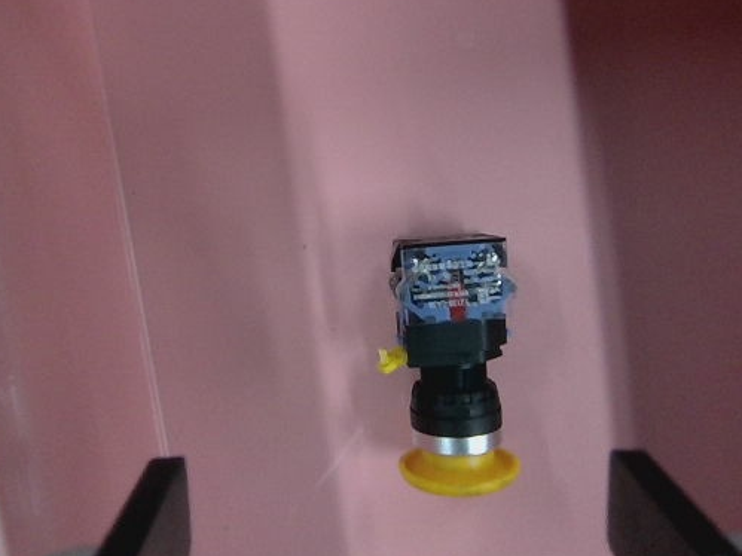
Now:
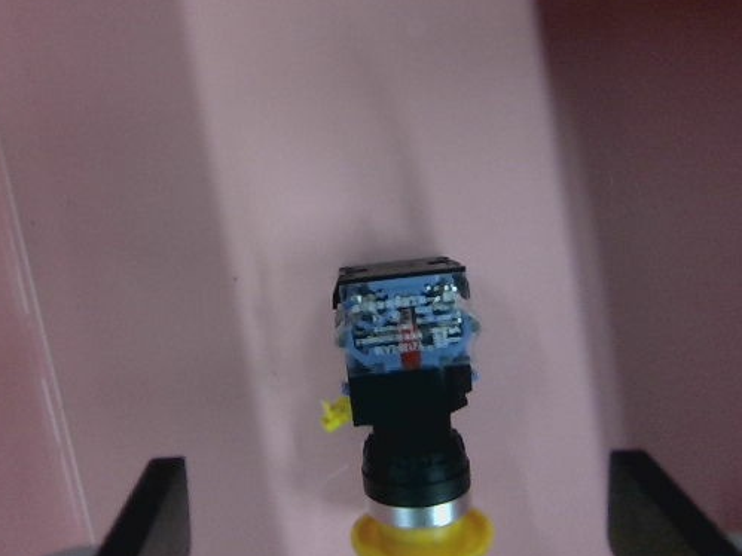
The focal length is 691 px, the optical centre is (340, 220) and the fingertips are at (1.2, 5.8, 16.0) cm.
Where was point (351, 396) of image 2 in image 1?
[406, 343]
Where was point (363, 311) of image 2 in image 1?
[420, 272]
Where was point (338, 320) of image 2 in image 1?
[397, 279]
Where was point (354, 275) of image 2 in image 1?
[411, 243]
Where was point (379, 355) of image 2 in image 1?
[432, 309]
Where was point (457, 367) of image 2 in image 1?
[496, 321]
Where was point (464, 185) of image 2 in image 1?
[502, 171]
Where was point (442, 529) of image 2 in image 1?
[477, 458]
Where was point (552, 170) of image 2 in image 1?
[576, 162]
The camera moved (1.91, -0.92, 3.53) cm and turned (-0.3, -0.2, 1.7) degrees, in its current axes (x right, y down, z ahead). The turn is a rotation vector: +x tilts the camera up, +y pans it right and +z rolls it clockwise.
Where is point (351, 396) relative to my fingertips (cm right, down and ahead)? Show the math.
Same point in image 1: (406, 343)
Lens distortion: small
Corrected for the turn = (406, 343) rotated by (0.3, 0.2, -1.7) degrees = (412, 337)
Parallax in x = 412 - 351 = 61 px
Pixels from centre = 412 - 340 = 72 px
Depth = (focal length × move right - pixels from centre × move ahead) / parallax = (691 × 1.91 - 72 × 3.53) / 61 = (1319.81 - 254.16) / 61 = 1065.65 / 61 = 17.5 cm
Right of the camera = (x - centre x) × depth / focal length = (351 - 340) × 17.5 / 691 = 0.3 cm
Down from the camera = (y - centre y) × depth / focal length = (396 - 220) × 17.5 / 691 = 4.5 cm
Offset = (right, down, depth) - fingertips = (0.3, 4.5, 17.5) - (1.2, 5.8, 16.0) = (-0.9, -1.3, 1.5) cm
Between the fingers? no
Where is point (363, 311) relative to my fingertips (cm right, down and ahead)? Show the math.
Same point in image 1: (420, 272)
Lens distortion: small
Corrected for the turn = (420, 272) rotated by (0.3, 0.2, -1.7) degrees = (424, 266)
Parallax in x = 424 - 363 = 61 px
Pixels from centre = 424 - 340 = 84 px
Depth = (focal length × move right - pixels from centre × move ahead) / parallax = (691 × 1.91 - 84 × 3.53) / 61 = (1319.81 - 296.52) / 61 = 1023.29 / 61 = 16.8 cm
Right of the camera = (x - centre x) × depth / focal length = (363 - 340) × 16.8 / 691 = 0.6 cm
Down from the camera = (y - centre y) × depth / focal length = (311 - 220) × 16.8 / 691 = 2.2 cm
Offset = (right, down, depth) - fingertips = (0.6, 2.2, 16.8) - (1.2, 5.8, 16.0) = (-0.6, -3.6, 0.8) cm
Between the fingers? no
